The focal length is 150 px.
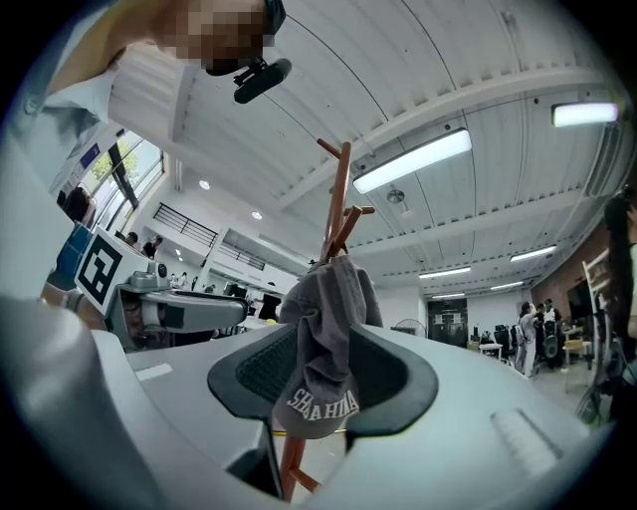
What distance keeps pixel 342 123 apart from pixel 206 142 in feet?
6.246

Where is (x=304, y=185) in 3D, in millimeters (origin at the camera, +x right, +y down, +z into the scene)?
(-221, -900, 1930)

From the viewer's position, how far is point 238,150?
1708mm

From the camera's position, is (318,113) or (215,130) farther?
(215,130)

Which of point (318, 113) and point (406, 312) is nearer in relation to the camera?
point (318, 113)

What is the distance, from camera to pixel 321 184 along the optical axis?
204.1 cm

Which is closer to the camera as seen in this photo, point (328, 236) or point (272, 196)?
point (328, 236)

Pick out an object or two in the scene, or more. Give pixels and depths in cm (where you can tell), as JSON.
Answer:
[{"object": "cap", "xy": [324, 349]}, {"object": "rack", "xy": [339, 199], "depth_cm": 31.5}]

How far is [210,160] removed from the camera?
1.837m

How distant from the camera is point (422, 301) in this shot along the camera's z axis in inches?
197.26

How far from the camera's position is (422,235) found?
244.2 centimetres

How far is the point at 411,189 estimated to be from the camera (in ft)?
5.851

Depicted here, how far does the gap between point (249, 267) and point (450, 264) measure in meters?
8.021

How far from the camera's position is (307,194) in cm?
227.9

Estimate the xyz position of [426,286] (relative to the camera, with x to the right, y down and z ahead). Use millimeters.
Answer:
(4044, 1305, 4971)

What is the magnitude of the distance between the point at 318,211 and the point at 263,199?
1.035 m

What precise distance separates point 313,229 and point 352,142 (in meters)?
1.955

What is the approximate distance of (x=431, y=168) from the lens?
1.429 m
